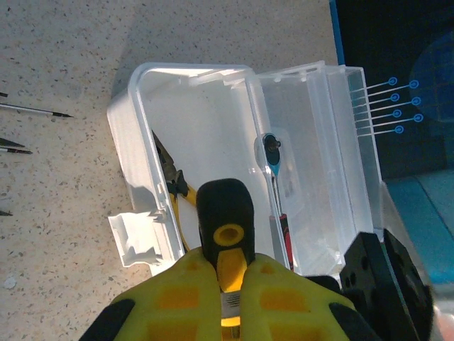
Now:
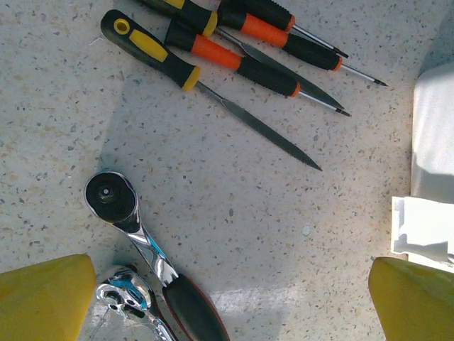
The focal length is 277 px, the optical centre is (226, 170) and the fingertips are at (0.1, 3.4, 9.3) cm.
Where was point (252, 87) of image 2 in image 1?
out of view
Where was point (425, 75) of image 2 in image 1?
[111, 102]
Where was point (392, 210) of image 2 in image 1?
[112, 229]
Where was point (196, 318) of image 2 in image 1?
out of view
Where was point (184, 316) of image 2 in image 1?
out of view
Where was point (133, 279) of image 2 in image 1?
out of view
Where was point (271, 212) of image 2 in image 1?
out of view
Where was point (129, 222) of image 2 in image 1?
out of view
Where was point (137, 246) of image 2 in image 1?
out of view
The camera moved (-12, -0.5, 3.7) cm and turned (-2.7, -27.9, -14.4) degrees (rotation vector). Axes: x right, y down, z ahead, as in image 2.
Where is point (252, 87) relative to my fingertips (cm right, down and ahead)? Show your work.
Same point in image 1: out of view, so can't triangulate
Depth ≈ 19.1 cm
Right of the camera = (x - centre x) × depth / focal length = (252 - 226) × 19.1 / 277 = 1.8 cm
Down from the camera = (y - centre y) × depth / focal length = (87 - 170) × 19.1 / 277 = -5.7 cm
From the fingertips = (right, down, depth) - fingertips = (1.8, -5.7, 19.1) - (0.1, 3.4, 9.3) = (1.7, -9.1, 9.8) cm
Between the fingers? no
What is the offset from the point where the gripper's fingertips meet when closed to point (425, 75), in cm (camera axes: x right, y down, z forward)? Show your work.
Same point in image 1: (111, 102)
Lens distortion: small
Corrected for the turn = (111, 102) rotated by (2.7, 27.9, 14.4) degrees = (271, 84)
Shift in x = 271 - 425 = -154 px
Pixels from centre = 271 - 226 = 45 px
Depth = (focal length × move right - pixels from centre × move ahead) / shift = (277 × (-12) - 45 × 3.7) / (-154) = (-3324 - 166.5) / (-154) = -3490.5 / (-154) = 22.7 cm
Right of the camera ≈ 16.5 cm
Down from the camera ≈ -7.8 cm
From the fingertips = (right, down, depth) - fingertips = (16.5, -7.8, 22.7) - (0.1, 3.4, 9.3) = (16.4, -11.2, 13.4) cm
Between the fingers? no
